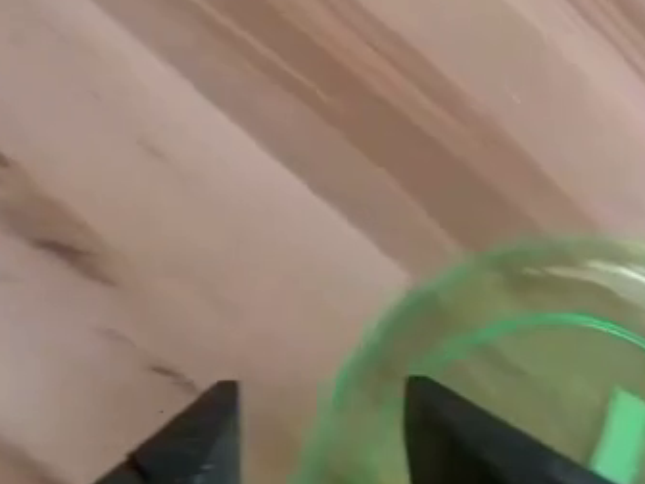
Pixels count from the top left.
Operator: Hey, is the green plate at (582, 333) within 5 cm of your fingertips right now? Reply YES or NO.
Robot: NO.
